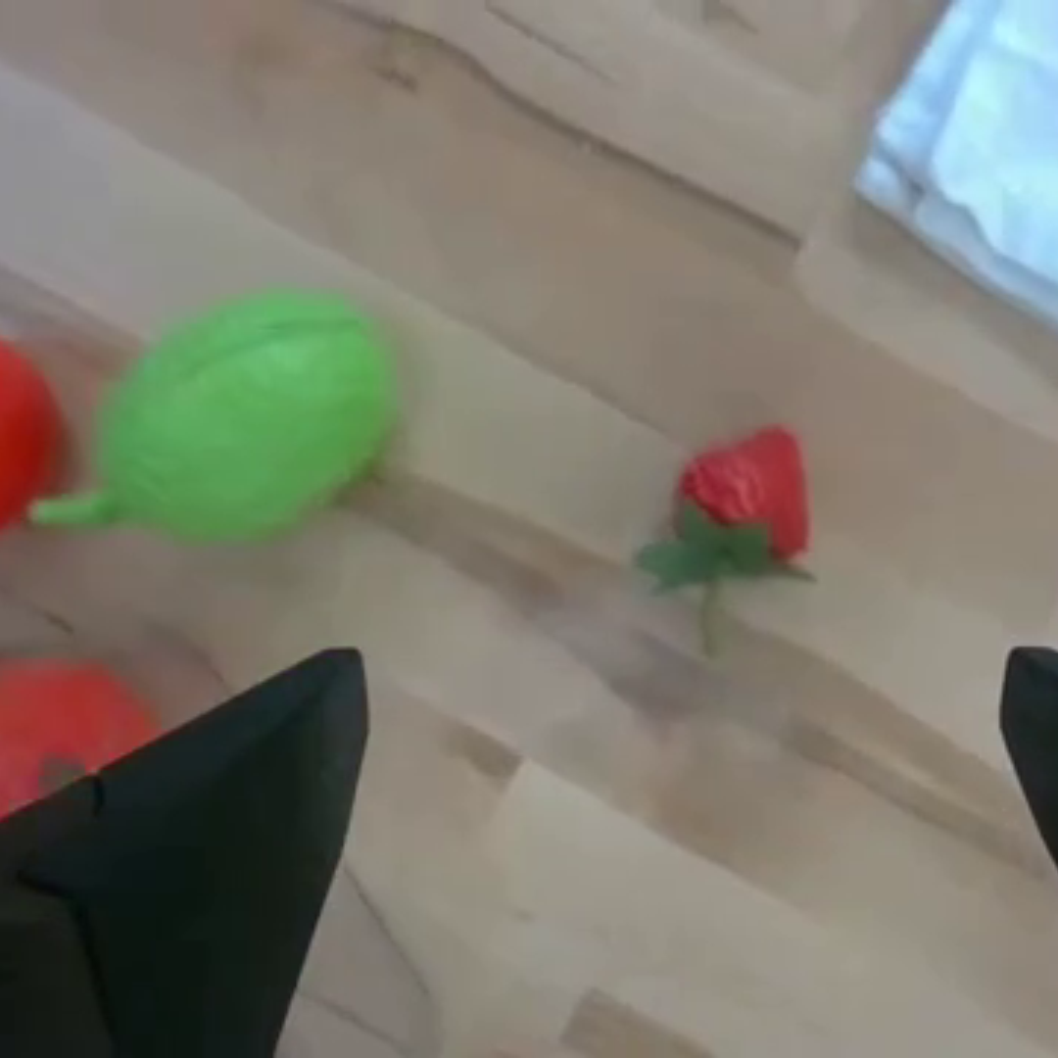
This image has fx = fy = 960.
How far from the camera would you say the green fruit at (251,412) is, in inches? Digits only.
8
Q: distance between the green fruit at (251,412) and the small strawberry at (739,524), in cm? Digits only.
10
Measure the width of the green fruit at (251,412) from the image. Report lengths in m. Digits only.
0.05
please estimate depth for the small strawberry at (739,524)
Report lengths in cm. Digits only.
20
